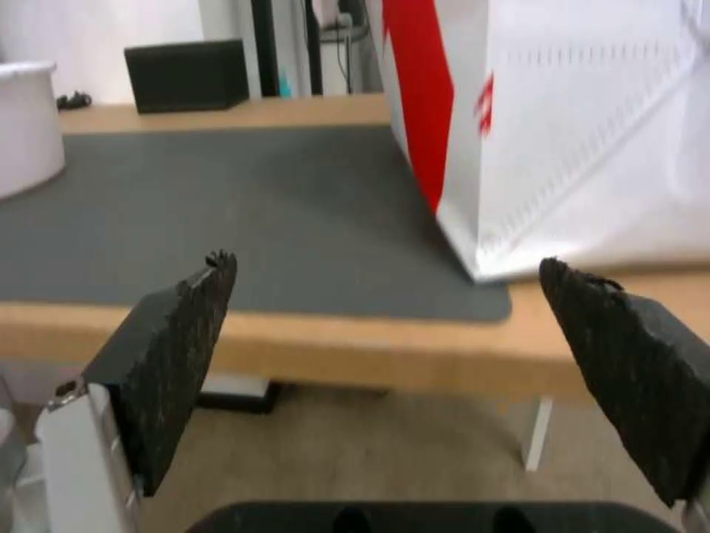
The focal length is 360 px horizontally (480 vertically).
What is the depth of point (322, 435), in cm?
113.2
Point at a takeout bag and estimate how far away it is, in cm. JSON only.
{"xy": [551, 119], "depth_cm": 19.4}
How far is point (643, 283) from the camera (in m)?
0.216
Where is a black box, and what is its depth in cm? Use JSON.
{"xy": [186, 76], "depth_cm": 71.7}
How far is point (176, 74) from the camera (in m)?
0.718
